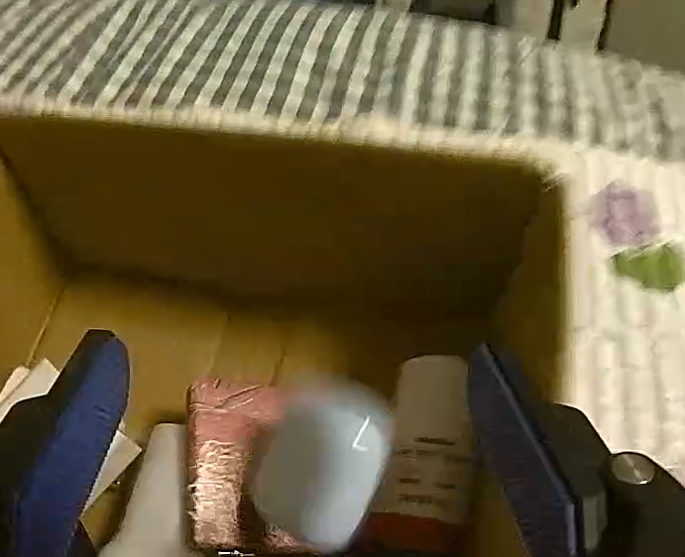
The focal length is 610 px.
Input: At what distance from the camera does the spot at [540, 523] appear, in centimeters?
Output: 8.0 centimeters
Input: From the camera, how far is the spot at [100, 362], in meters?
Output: 0.102 meters
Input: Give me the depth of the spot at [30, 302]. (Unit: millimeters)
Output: 270 millimeters
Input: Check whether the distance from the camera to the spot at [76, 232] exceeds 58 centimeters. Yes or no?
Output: no
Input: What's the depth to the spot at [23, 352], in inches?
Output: 10.6 inches
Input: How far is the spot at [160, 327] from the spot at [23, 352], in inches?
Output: 2.8 inches
